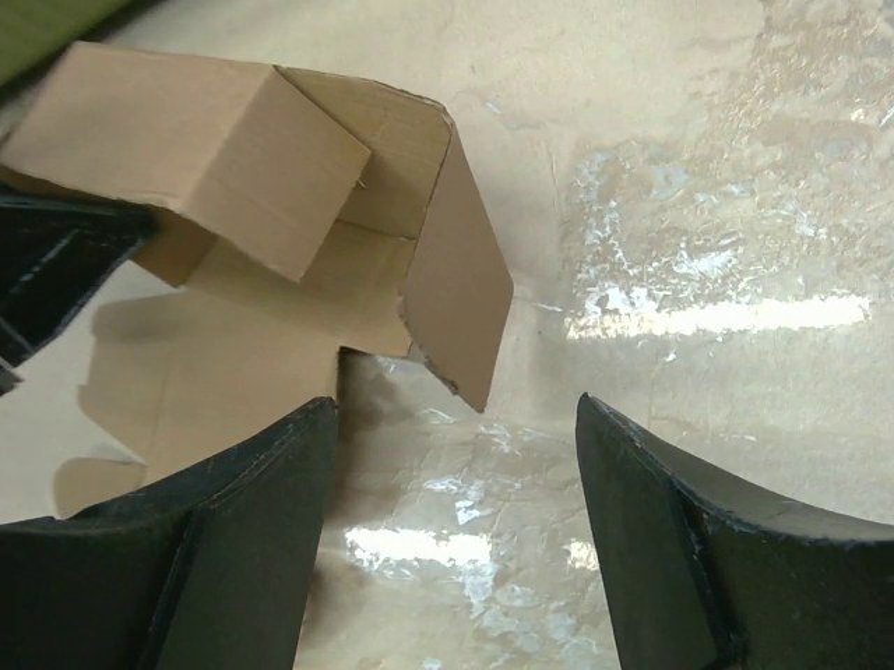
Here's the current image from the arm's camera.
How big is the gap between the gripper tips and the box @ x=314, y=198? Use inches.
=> 3
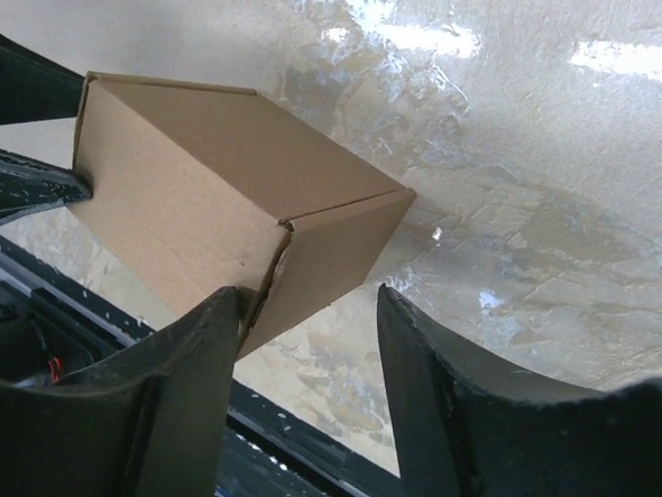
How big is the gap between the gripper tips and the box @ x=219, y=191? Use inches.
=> 2
